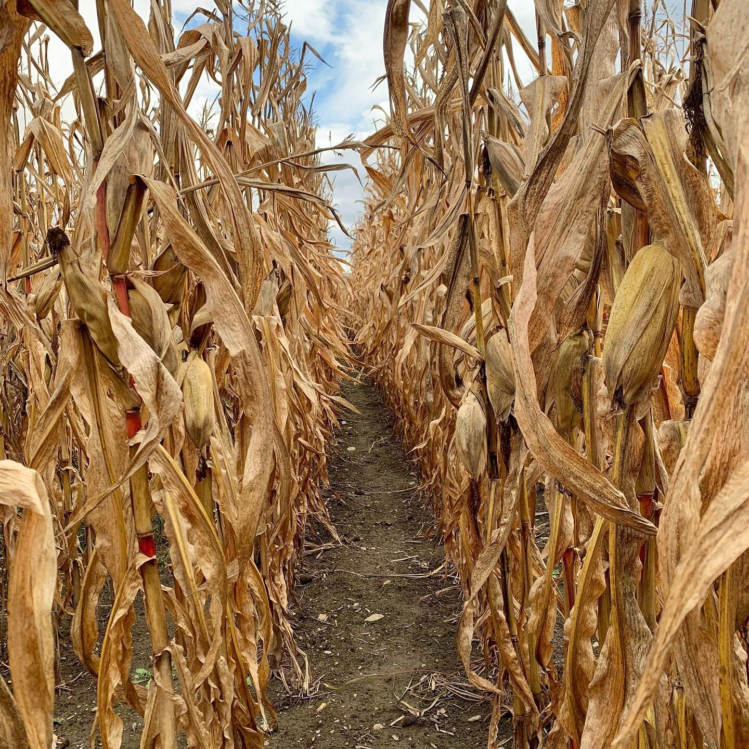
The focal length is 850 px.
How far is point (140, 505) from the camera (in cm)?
132.9
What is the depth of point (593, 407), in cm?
133.5
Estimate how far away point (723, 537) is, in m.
0.723
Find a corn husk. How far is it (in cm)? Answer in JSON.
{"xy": [640, 323], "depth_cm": 102.3}
